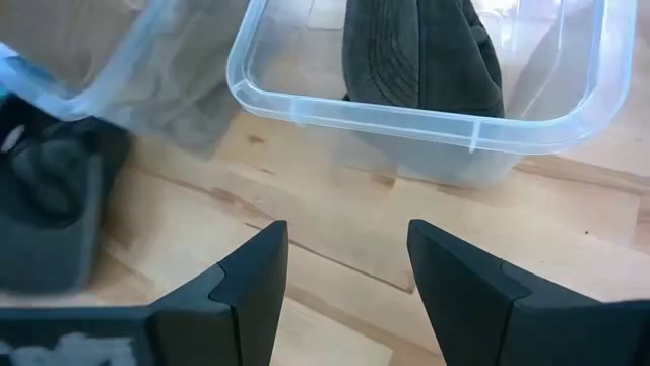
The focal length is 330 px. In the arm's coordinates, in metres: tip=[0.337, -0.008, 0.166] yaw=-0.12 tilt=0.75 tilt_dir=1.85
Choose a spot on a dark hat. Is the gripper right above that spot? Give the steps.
Dark hat: at (421, 50)
Going straight down, the gripper lands at: (410, 271)
Gap right in the picture ~ 0.028 m
Gap up in the picture ~ 0.130 m
Picture right, in the arm's axes = (cos(yaw), sin(yaw)) = (cos(-0.12), sin(-0.12)) = (0.993, -0.120)
Picture up, in the arm's axes = (-sin(yaw), cos(yaw)) = (0.120, 0.993)
Move = gap right * picture right + gap up * picture up = 0.028 * (0.993, -0.120) + 0.130 * (0.120, 0.993) = (0.043, 0.126) m
New position = tip + move = (0.337, -0.008) + (0.043, 0.126) = (0.380, 0.118) m
Length of the move = sqrt(0.043**2 + 0.126**2) = 0.133 m
Lined up (within 0.02 m)? 0.133 >= 0.02, so no
